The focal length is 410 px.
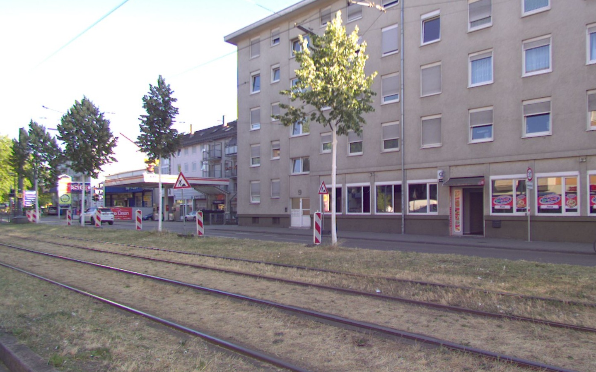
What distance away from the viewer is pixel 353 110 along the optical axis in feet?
40.4

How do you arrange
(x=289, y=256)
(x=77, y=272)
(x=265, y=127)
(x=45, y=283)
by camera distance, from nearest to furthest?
(x=45, y=283)
(x=77, y=272)
(x=289, y=256)
(x=265, y=127)

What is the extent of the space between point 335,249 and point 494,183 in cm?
1169

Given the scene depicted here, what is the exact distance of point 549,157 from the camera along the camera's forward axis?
57.2 feet

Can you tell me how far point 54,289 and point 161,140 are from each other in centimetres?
1280

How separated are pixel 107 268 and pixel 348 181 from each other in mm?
17012

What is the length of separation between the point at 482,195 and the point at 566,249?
9426 mm

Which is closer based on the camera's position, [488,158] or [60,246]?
[60,246]

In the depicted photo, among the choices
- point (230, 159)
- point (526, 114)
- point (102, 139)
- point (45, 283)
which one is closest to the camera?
point (45, 283)

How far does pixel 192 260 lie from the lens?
11803 millimetres

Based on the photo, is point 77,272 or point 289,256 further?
point 289,256

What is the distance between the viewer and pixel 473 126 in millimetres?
19941

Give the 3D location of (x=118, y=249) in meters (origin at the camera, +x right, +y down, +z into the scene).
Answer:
(-6.49, 2.25, 15.42)

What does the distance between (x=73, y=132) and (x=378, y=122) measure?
774 inches

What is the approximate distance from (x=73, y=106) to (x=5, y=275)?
837 inches

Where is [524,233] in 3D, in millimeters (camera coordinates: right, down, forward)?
(10298, 2068, 18065)

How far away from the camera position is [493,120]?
1918cm

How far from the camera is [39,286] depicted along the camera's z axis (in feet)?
25.0

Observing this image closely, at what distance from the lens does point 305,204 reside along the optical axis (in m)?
27.7

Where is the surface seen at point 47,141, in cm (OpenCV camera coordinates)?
(-1969, -338, 3411)

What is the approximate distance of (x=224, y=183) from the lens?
54.3 m

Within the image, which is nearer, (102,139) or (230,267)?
(230,267)

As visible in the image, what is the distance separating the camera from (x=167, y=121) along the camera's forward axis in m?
19.6
